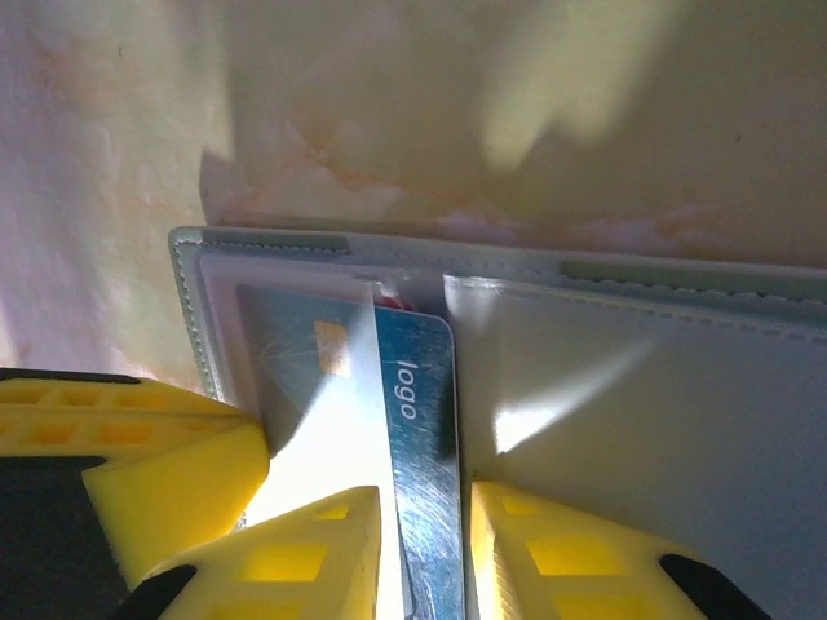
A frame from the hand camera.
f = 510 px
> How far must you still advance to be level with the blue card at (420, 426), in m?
0.007 m
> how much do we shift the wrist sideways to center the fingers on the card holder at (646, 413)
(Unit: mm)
31 mm right
